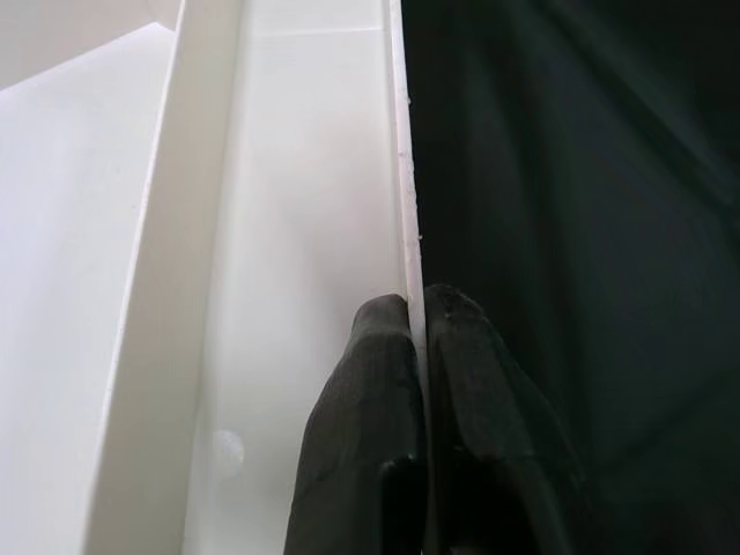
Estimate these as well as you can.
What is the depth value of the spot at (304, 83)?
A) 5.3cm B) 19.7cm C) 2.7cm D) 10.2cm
B
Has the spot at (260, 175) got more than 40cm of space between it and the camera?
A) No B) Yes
A
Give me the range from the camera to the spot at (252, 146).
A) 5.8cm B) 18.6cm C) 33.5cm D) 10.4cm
B
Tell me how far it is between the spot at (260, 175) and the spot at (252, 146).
1.5cm.
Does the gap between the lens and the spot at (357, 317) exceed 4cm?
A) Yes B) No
A
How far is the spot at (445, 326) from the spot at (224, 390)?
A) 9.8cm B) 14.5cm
A
